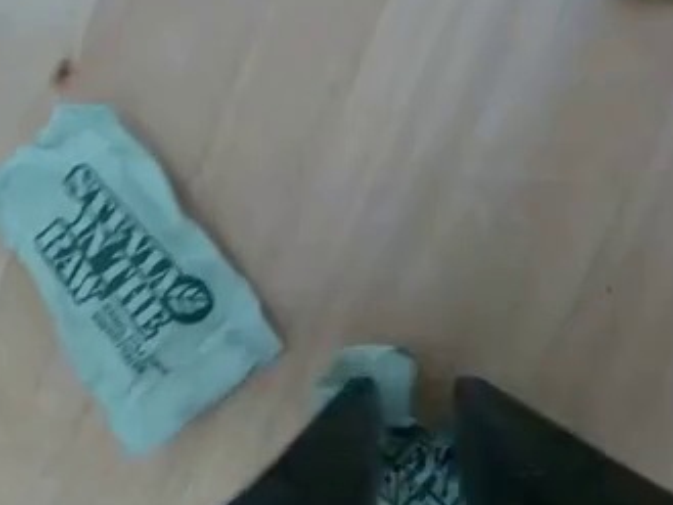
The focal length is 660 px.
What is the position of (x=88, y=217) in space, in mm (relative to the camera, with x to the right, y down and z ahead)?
(-41, -6, 110)

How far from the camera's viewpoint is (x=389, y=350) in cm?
10.7

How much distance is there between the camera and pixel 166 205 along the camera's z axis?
109 mm

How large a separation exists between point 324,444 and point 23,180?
0.229 ft

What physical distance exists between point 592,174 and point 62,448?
104 mm

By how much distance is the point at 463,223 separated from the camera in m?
0.105

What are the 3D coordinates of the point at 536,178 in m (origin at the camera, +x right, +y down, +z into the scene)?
(0.031, -0.011, 0.102)

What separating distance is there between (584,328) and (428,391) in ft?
0.087

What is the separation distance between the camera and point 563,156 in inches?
3.99

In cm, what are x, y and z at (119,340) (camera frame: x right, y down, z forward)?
(-3.6, 1.5, 11.1)

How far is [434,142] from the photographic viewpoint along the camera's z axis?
0.344 ft

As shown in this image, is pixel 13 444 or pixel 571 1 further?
pixel 13 444

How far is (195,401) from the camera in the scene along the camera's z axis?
112 millimetres

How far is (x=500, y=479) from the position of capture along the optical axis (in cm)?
8.0

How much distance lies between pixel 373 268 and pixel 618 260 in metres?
0.038

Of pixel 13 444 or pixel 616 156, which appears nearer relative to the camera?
pixel 616 156

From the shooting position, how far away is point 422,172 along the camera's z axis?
10.5 centimetres

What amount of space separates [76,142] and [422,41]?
0.191 feet

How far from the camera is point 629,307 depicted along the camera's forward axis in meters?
0.101
